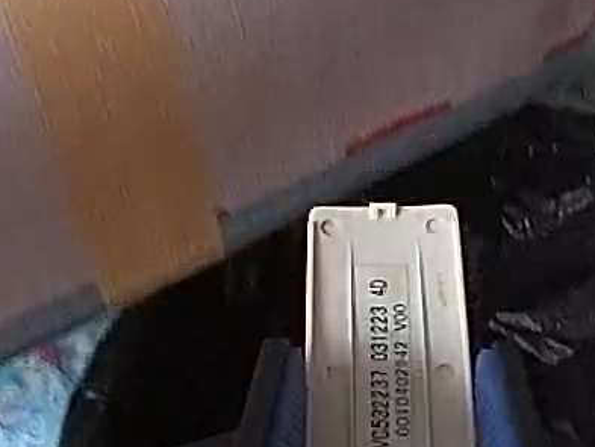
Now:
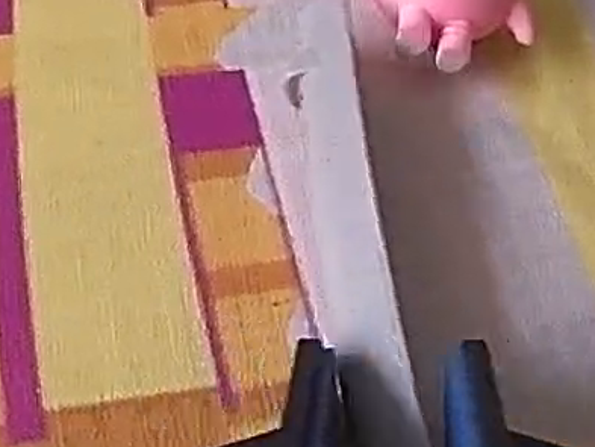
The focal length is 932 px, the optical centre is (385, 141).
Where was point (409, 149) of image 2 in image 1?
out of view
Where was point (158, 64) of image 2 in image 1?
out of view
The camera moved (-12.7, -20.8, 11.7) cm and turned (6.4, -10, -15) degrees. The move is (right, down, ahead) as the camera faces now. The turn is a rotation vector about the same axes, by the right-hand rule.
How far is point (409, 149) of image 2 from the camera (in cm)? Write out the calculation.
Match in image 1: out of view, so can't triangulate
Depth ≈ 16.1 cm
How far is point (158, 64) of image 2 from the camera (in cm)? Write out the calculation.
Match in image 1: out of view, so can't triangulate
Depth ≈ 16.4 cm
